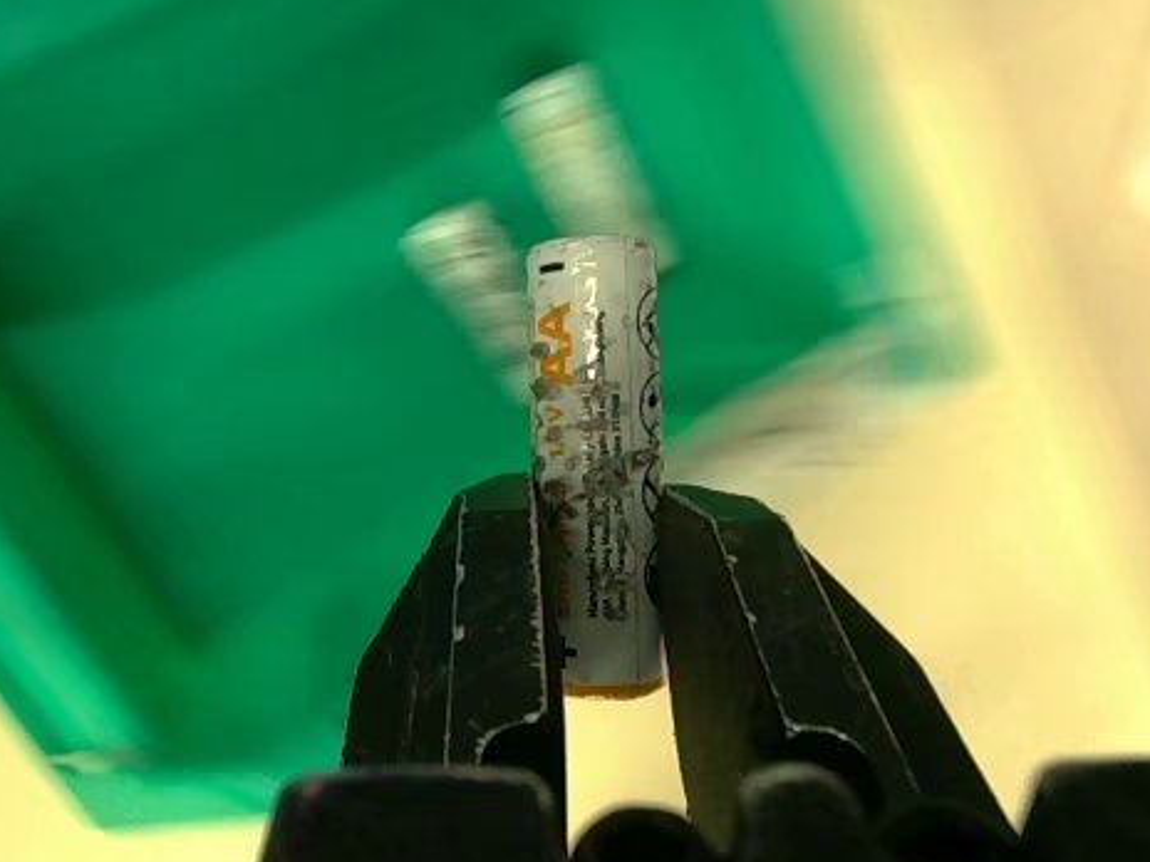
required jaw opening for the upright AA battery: 1.3 cm
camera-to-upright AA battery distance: 10.0 cm
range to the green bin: 19.7 cm
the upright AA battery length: 4.8 cm
